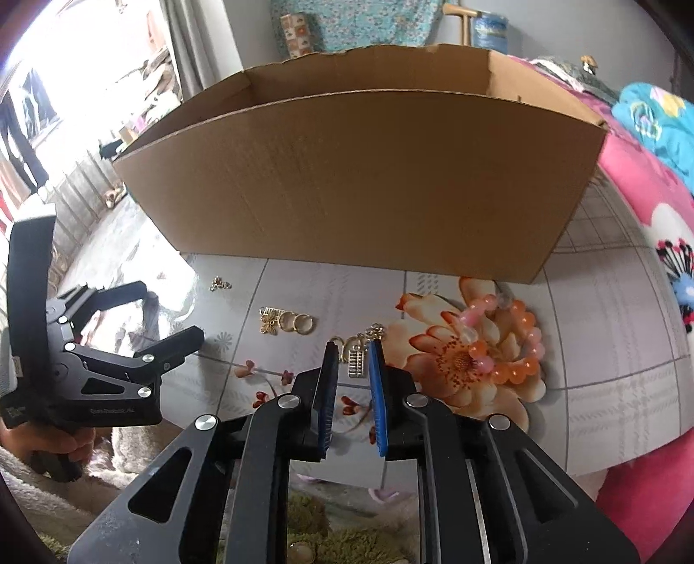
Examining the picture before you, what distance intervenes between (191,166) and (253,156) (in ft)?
0.147

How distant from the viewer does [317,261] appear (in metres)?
0.179

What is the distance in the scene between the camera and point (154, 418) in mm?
88

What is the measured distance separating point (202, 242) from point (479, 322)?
20.5 centimetres

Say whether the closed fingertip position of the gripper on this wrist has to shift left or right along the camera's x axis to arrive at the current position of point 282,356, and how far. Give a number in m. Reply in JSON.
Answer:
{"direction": "left", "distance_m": 0.043}

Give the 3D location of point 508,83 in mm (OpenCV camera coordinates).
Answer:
(125, -164, 143)

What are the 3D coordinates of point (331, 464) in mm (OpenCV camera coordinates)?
(-11, 87, 108)

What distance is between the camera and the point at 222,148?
104 mm

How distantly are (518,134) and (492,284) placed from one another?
9.9 cm

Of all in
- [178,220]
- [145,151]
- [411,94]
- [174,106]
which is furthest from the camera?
[174,106]

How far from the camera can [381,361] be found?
10.1cm

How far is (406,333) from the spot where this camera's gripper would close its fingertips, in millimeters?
31

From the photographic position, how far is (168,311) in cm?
17.6

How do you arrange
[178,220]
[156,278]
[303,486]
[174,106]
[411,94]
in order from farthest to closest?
[174,106] > [303,486] > [156,278] > [178,220] > [411,94]

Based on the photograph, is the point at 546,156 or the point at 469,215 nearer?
the point at 546,156

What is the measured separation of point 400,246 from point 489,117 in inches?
3.39

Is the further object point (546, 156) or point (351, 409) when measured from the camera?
point (351, 409)

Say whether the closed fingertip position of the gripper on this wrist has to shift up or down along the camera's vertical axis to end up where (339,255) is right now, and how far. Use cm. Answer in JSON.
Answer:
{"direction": "up", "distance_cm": 5.5}

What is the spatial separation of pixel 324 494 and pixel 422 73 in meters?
0.729

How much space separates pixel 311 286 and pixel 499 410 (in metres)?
0.133

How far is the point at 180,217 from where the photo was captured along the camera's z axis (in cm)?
16.2

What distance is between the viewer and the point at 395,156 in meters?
0.095

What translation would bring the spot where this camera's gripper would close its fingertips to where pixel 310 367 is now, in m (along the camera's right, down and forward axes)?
(-0.025, 0.008, 0.010)

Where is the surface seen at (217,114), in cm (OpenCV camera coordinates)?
(-15.0, -18.5, 21.8)

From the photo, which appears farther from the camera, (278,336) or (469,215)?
(278,336)

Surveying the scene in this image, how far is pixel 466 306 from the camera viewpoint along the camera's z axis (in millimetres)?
146

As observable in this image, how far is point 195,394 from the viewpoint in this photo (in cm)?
13.6
